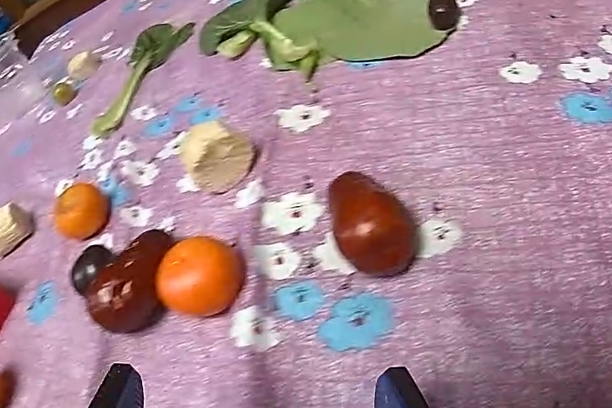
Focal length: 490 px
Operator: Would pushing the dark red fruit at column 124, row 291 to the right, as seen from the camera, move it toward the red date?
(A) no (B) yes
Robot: (B) yes
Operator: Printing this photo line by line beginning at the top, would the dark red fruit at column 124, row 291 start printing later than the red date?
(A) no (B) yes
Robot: (B) yes
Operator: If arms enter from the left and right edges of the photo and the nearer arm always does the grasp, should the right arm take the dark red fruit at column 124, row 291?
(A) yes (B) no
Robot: (B) no
